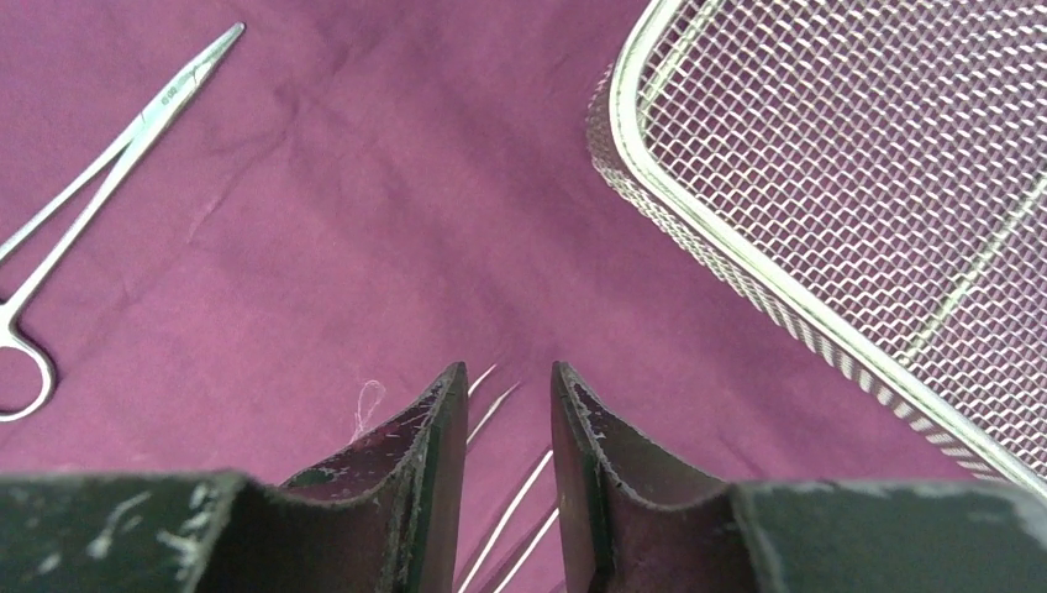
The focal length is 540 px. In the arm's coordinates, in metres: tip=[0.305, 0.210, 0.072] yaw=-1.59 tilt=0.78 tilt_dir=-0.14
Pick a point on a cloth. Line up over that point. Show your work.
Cloth: pixel (364, 227)
Where the gripper would land: (494, 339)
Offset right in the picture: about -0.047 m
Offset up in the picture: about 0.041 m
Picture right, in the arm's axes = (cos(yaw), sin(yaw)) = (cos(-1.59), sin(-1.59)) = (-0.019, -1.000)
Picture up, in the arm's axes = (-sin(yaw), cos(yaw)) = (1.000, -0.019)
Move = offset right * picture right + offset up * picture up = -0.047 * (-0.019, -1.000) + 0.041 * (1.000, -0.019) = (0.042, 0.046) m
Target = tip + move = (0.305, 0.210) + (0.042, 0.046) = (0.347, 0.256) m
Length of the move = sqrt(0.042^2 + 0.046^2) = 0.062 m
Lined up before moving (within 0.02 m)? 0.062 >= 0.02, so no
